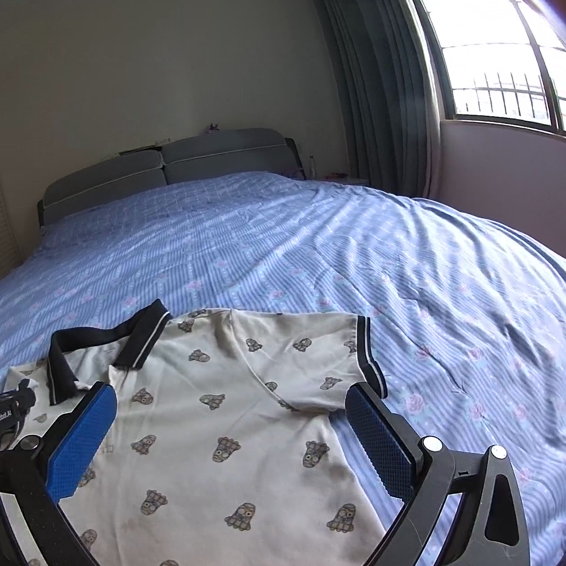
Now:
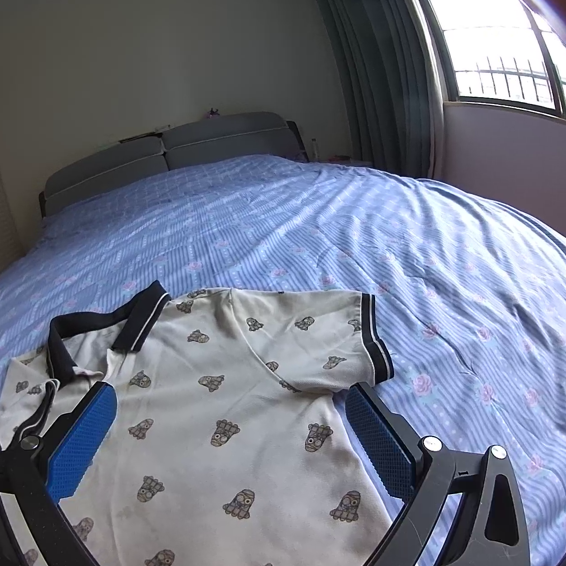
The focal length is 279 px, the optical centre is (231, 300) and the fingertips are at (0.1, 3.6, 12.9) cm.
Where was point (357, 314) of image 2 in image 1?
[353, 336]
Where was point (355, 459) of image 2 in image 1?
[350, 474]
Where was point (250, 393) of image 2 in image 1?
[250, 412]
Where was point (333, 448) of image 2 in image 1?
[330, 464]
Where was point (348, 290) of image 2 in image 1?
[344, 312]
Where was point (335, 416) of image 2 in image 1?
[331, 434]
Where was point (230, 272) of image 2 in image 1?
[229, 293]
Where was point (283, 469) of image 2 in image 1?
[283, 483]
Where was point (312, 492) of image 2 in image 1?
[310, 505]
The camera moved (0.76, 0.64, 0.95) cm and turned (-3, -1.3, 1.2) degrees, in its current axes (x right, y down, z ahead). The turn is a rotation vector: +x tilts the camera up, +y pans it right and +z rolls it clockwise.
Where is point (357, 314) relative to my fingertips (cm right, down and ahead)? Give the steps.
Same point in image 1: (353, 336)
Lens distortion: small
Without the rotation = (353, 336) rotated by (3, 1.3, -1.2) degrees = (361, 319)
Parallax in y = 319 − 314 = 5 px, too small to triangulate
Depth by eye ≈ 26.1 cm
Right of the camera ≈ 12.8 cm
Down from the camera ≈ 1.3 cm
Offset = (right, down, depth) − fingertips = (12.8, 1.3, 26.1) − (0.1, 3.6, 12.9) = (12.7, -2.3, 13.2) cm
Between the fingers? no
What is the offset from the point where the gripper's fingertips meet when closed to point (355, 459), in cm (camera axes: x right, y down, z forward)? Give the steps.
Same point in image 1: (350, 474)
Lens distortion: too large to triangulate
Depth by eye ≈ 14.6 cm
Right of the camera ≈ 8.0 cm
Down from the camera ≈ 10.3 cm
Offset = (right, down, depth) − fingertips = (8.0, 10.3, 14.6) − (0.1, 3.6, 12.9) = (7.9, 6.7, 1.7) cm
Between the fingers? no
